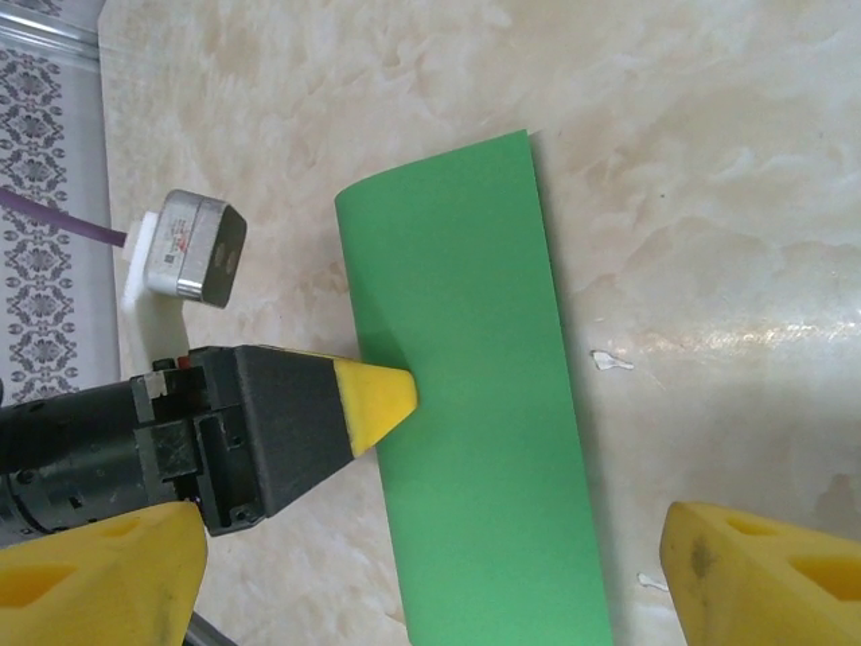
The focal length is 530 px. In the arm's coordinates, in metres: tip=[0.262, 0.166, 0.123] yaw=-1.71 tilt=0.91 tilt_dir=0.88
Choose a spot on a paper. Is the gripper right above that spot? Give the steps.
Paper: pixel (471, 405)
Spot straight below the gripper: (691, 432)
Offset right in the image ≈ -0.082 m
Offset up in the image ≈ 0.001 m
Image right, in the arm's axes = (cos(yaw), sin(yaw)) = (cos(-1.71), sin(-1.71)) = (-0.139, -0.990)
Image up, in the arm's axes = (-sin(yaw), cos(yaw)) = (0.990, -0.139)
Move = offset right × image right + offset up × image up = -0.082 × (-0.139, -0.990) + 0.001 × (0.990, -0.139) = (0.012, 0.081) m
New position = tip + move = (0.262, 0.166) + (0.012, 0.081) = (0.274, 0.247) m
Length of the move = √(0.012² + 0.081²) = 0.082 m
Lined up (within 0.02 m)? 0.082 ≥ 0.02, so no
